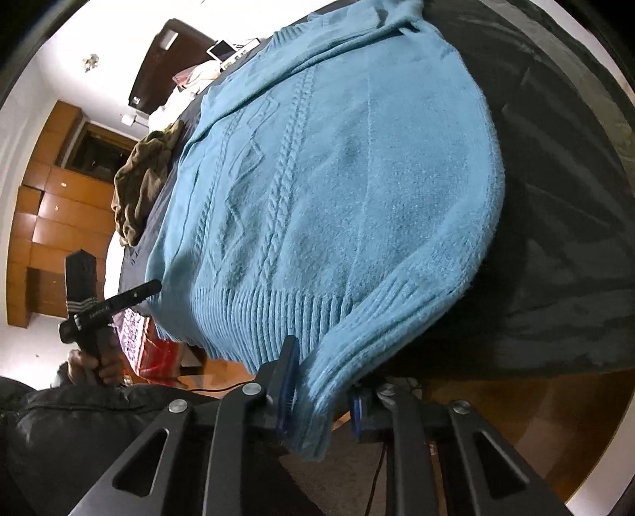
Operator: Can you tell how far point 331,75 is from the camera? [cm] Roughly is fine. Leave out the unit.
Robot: 18
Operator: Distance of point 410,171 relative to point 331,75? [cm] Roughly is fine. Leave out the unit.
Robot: 15
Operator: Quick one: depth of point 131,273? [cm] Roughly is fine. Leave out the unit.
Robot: 45
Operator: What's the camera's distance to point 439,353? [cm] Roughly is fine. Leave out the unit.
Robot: 11
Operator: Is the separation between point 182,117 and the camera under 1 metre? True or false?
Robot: True
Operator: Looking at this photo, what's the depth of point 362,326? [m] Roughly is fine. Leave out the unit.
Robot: 0.10
